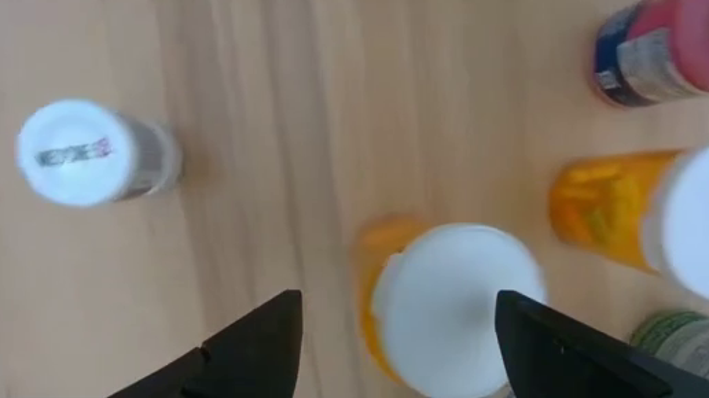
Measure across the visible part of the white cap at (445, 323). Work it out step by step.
Real span ≈ 4.5 cm
Endpoints: (415, 389), (490, 228)
Span in the image = √((490 − 415)² + (389 − 228)²) = 178 px
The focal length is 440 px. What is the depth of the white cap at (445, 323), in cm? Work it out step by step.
Depth = focal length × real span ÷ span in the image = 440 × 4.5 ÷ 178 = 11.1 cm
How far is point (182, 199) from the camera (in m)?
0.209
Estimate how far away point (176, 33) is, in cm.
19.8
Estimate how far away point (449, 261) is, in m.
0.108
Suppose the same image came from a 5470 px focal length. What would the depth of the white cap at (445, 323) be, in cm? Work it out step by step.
Depth = focal length × real span ÷ span in the image = 5470 × 4.5 ÷ 178 = 138.3 cm
